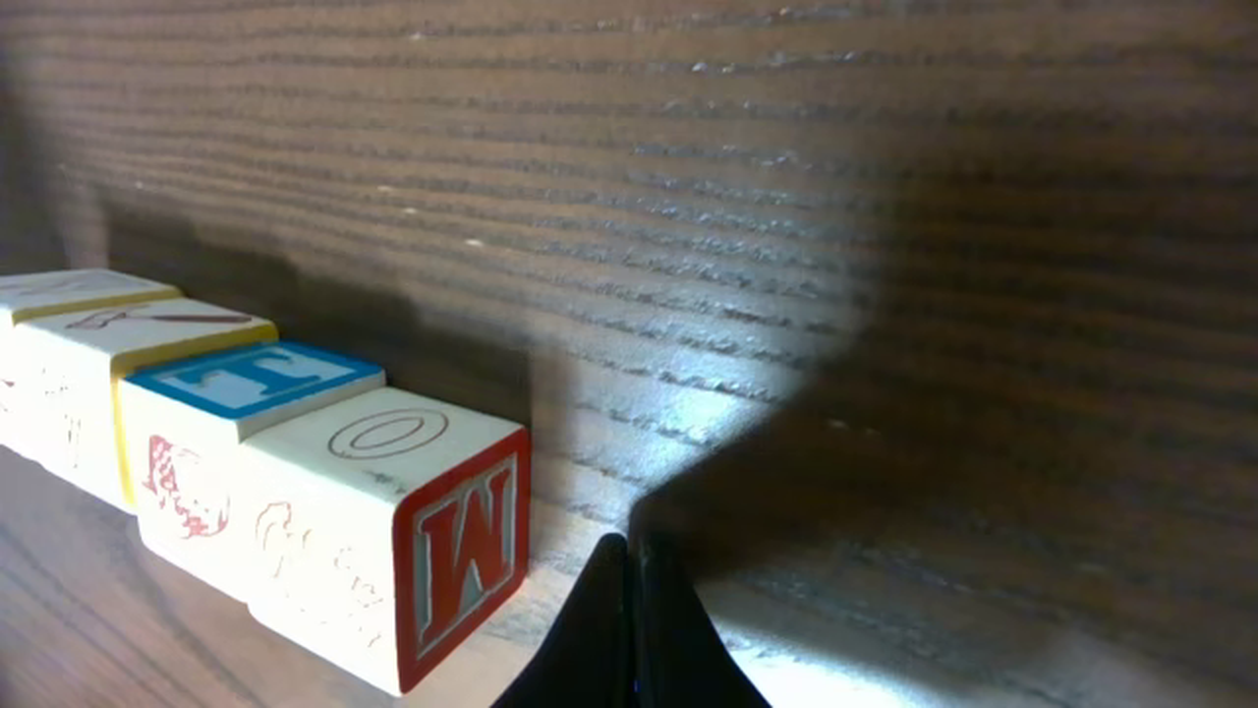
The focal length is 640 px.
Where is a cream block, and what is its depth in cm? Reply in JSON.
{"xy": [386, 478], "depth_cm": 8.2}
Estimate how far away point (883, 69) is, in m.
0.069
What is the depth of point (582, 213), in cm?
8.9
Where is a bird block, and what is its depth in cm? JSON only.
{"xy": [207, 400], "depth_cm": 9.4}
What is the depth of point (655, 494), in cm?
9.4
